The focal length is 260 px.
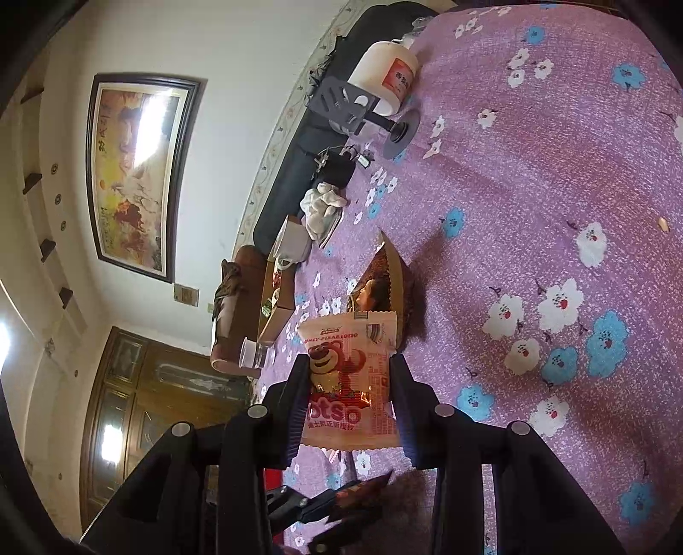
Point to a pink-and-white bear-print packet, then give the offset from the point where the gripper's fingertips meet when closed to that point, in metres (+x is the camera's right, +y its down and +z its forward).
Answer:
[351,384], offset (0.000, 0.003, -0.018)

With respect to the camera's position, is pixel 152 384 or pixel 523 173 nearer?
pixel 523 173

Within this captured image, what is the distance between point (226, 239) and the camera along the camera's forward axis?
1.96 metres

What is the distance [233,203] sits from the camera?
1.72 metres

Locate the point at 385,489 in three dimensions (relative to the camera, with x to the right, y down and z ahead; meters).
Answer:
(0.029, 0.151, 0.161)

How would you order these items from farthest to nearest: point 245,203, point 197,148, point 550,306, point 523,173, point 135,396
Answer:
point 135,396 > point 245,203 > point 197,148 > point 523,173 > point 550,306

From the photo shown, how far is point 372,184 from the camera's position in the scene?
1.102ft

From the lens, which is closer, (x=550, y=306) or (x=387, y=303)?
(x=550, y=306)

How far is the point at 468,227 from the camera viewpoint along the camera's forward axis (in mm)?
165

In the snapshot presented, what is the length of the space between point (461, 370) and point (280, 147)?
5.585ft

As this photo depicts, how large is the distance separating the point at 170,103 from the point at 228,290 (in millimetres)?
1368

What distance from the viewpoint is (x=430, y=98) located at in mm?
240

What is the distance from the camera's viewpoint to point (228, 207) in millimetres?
1740

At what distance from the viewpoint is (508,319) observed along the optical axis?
0.405 ft

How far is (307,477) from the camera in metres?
0.28

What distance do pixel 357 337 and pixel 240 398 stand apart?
11.769ft

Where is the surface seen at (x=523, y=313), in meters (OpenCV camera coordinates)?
(0.091, 0.010, 0.115)

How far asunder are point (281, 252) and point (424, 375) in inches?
16.65
